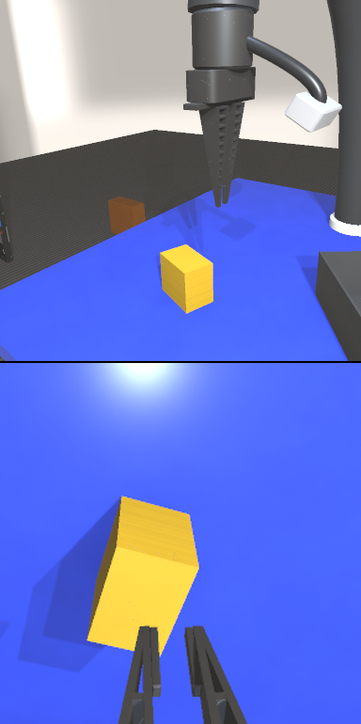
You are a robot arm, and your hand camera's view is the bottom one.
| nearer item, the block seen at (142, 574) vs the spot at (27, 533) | block seen at (142, 574) |
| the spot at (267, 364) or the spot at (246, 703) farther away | spot at (246, 703) |
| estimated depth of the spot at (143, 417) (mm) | 276 |
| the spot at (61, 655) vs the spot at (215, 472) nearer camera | spot at (215, 472) |
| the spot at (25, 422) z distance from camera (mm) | 272 |
